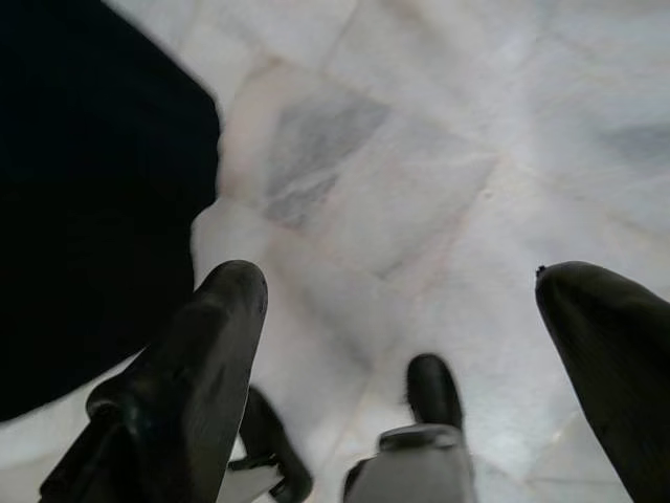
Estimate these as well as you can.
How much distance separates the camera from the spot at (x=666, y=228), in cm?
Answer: approximately 55 cm
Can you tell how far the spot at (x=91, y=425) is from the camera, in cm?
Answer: approximately 7 cm
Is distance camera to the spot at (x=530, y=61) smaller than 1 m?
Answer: yes
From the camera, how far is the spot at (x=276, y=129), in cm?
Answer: approximately 69 cm
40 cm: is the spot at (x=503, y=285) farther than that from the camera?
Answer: yes
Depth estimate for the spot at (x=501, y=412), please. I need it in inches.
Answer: approximately 22 in
